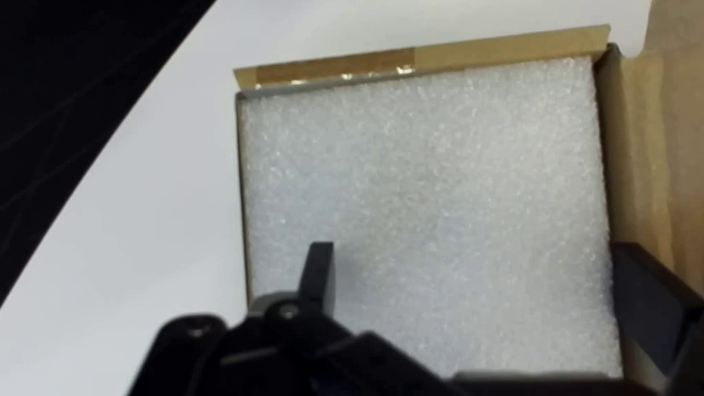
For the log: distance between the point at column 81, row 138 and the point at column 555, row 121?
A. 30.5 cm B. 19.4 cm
B
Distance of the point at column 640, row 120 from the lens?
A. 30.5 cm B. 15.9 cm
B
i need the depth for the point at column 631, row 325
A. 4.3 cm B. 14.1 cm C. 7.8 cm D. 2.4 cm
B
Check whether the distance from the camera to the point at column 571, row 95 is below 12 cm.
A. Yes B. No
B
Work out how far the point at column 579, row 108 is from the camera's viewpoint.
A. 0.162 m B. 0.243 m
A
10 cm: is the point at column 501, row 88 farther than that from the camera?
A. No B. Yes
B
